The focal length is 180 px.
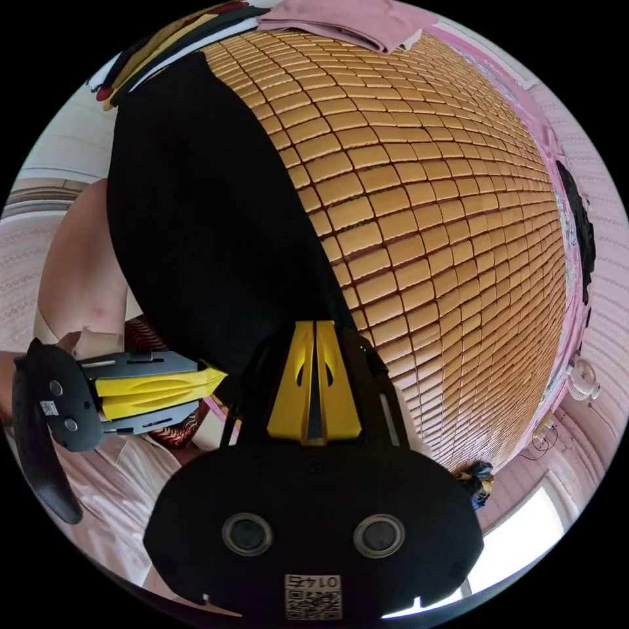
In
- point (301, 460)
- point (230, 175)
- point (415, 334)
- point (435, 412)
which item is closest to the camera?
point (301, 460)

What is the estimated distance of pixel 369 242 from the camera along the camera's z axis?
0.15 m

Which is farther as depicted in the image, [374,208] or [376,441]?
[374,208]

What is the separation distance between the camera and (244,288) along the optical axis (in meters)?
0.15

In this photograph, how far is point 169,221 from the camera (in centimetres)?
12.1

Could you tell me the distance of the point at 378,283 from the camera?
0.516ft

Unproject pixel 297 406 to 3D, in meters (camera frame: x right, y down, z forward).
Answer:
(-0.007, 0.033, 0.066)

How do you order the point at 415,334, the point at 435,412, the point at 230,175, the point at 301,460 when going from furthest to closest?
the point at 435,412
the point at 415,334
the point at 230,175
the point at 301,460

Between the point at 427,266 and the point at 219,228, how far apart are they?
19.4 centimetres

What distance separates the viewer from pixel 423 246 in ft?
0.49

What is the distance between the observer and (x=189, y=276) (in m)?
0.14

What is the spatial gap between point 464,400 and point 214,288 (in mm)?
382

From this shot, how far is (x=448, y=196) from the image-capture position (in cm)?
13.4

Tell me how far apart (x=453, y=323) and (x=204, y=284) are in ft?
0.87

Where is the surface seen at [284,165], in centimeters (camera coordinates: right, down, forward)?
(-2.6, -13.0, 12.0)

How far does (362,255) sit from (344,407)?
0.13 metres

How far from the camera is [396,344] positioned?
0.582ft

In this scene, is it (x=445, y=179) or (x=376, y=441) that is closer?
(x=376, y=441)

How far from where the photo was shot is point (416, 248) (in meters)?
0.15

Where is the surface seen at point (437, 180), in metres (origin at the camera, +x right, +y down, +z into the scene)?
(0.124, -0.143, 0.129)

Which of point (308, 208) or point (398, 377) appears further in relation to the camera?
point (398, 377)

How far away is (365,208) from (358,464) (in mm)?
169
